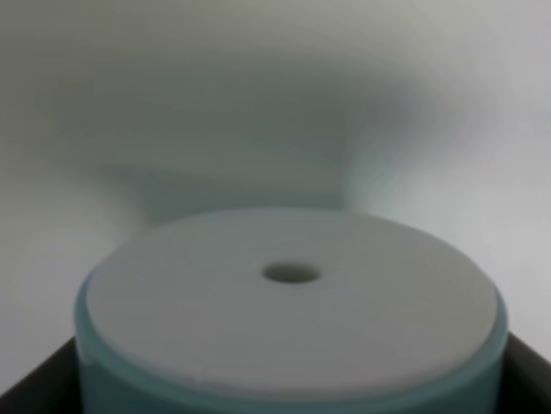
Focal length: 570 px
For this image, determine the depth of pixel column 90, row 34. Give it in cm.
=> I'd say 16.1 cm.
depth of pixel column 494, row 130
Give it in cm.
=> I'd say 16.1 cm.
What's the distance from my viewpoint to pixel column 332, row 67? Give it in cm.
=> 15.9 cm or so.
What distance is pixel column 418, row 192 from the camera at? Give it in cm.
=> About 16.7 cm.
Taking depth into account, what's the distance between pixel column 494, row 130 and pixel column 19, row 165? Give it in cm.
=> Best guess: 13.7 cm.
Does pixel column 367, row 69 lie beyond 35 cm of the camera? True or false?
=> false
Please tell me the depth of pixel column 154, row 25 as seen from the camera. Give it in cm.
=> 15.9 cm from the camera.
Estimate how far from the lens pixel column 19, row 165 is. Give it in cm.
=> Close to 17.3 cm.
